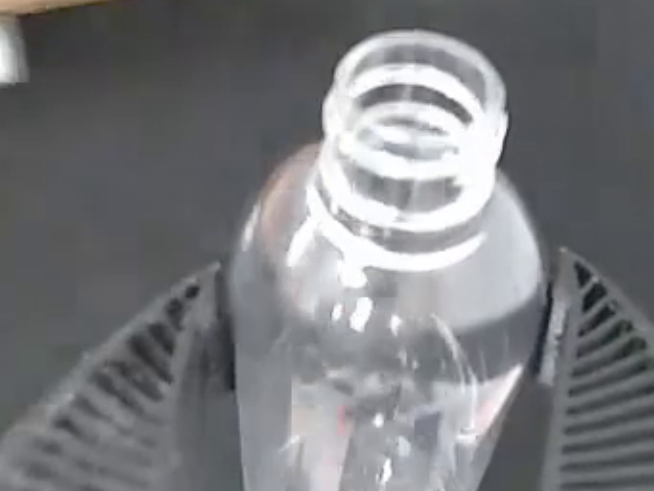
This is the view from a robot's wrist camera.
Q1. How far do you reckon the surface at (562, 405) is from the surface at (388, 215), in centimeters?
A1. Around 3.1 centimeters

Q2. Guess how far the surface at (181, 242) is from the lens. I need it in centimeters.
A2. Around 22.6 centimeters

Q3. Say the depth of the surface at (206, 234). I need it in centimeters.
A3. Around 22.7 centimeters

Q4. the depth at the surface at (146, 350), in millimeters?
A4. Around 115 millimeters

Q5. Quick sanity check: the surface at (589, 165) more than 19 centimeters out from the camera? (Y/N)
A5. Y

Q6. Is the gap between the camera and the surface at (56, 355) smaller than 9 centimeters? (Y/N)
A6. N

